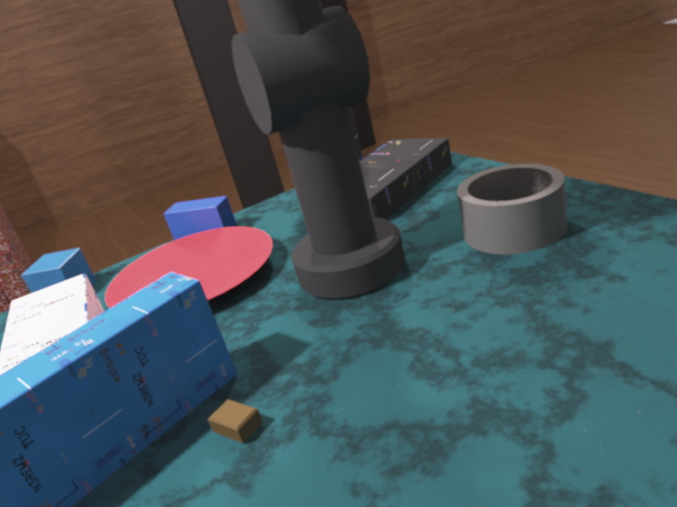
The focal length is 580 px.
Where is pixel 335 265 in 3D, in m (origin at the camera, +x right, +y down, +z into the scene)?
(-0.003, 0.011, 0.504)

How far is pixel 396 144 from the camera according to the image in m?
0.764

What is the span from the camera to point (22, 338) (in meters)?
0.456

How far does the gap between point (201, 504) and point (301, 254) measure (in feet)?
0.816

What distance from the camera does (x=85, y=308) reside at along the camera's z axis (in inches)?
18.78

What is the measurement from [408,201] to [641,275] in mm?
287

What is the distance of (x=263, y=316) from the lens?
20.70 inches

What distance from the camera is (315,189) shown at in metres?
0.493

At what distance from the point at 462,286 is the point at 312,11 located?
25.0 cm

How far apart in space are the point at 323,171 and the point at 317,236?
0.064 m

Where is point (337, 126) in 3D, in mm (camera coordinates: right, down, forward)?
(-1, -103, 475)

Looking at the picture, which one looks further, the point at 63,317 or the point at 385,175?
the point at 385,175

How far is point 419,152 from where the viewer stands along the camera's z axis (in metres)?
0.715

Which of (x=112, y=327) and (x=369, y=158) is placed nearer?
(x=112, y=327)

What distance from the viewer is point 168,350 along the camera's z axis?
40.6cm

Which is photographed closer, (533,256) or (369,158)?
(533,256)

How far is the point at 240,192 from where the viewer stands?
78.25 inches
